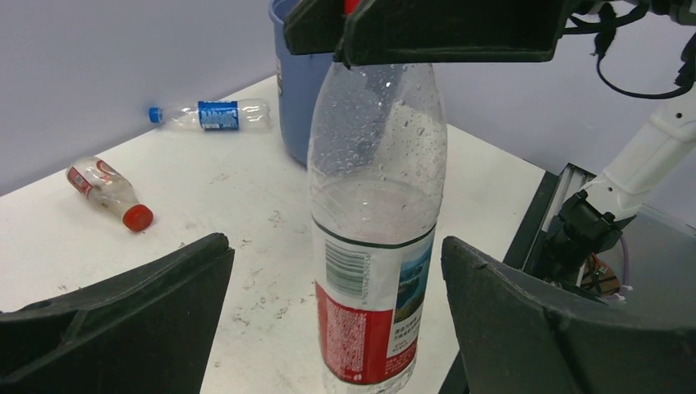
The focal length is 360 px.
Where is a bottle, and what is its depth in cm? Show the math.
Location: (98, 180)
Opposite edges: (75, 162), (148, 225)
Apparent size = √((148 - 75)² + (225 - 162)²) = 96 px
Physical size ≈ 15.4 cm
Depth = focal length × physical size / apparent size = 360 × 15.4 / 96 = 57.8 cm
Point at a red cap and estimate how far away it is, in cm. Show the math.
Location: (139, 215)
Opposite edges: (128, 227), (148, 208)
Apparent size = √((148 - 128)² + (227 - 208)²) = 28 px
Physical size ≈ 4.0 cm
Depth = focal length × physical size / apparent size = 360 × 4.0 / 28 = 51.4 cm
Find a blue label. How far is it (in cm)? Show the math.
Location: (218, 112)
Opposite edges: (199, 115), (238, 115)
Apparent size = 238 - 199 = 39 px
Physical size ≈ 7.6 cm
Depth = focal length × physical size / apparent size = 360 × 7.6 / 39 = 70.2 cm
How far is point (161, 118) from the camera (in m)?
0.71
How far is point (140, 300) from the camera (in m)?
0.09
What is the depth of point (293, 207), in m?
0.63
